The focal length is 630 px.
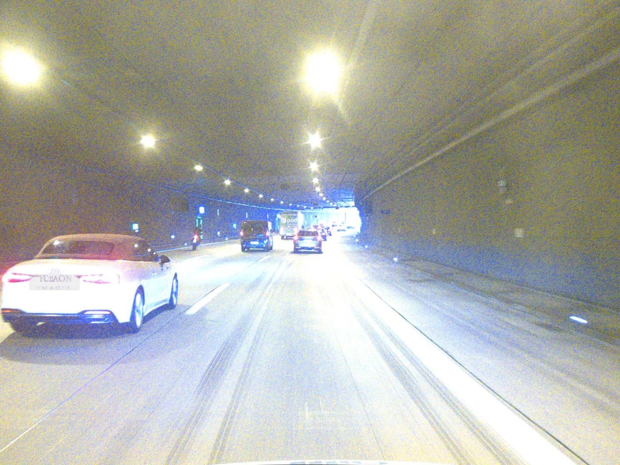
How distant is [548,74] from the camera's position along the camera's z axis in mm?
13272

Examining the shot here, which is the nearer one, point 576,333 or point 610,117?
point 576,333

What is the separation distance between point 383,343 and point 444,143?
1558cm

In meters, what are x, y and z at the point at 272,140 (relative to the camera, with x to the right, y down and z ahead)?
(-1.60, -3.75, 26.84)

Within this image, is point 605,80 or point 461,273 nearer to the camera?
point 605,80

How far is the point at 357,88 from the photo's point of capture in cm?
1726

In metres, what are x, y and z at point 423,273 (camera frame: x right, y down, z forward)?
(3.98, 1.38, 21.97)

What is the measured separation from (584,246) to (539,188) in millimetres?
2413

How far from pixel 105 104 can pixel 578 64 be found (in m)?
12.7

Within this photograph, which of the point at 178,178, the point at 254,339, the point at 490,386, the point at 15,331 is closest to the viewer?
the point at 490,386

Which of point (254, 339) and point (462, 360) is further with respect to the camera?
point (254, 339)

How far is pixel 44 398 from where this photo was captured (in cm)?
553

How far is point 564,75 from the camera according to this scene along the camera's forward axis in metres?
11.9

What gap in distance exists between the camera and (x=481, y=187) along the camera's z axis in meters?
18.5

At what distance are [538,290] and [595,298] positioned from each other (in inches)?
108

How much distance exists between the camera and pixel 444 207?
23.2 meters

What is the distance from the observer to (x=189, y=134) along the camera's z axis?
24.2 meters

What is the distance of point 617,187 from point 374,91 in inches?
331

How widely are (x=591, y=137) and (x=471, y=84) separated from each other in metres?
6.17

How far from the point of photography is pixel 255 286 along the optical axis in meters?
16.6

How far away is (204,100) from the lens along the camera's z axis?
1816cm

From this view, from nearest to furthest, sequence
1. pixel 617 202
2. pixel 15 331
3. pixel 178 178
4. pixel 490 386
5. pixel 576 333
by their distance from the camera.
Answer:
pixel 490 386, pixel 15 331, pixel 576 333, pixel 617 202, pixel 178 178

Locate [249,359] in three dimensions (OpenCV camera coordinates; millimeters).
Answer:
(-711, 1414, 7348)
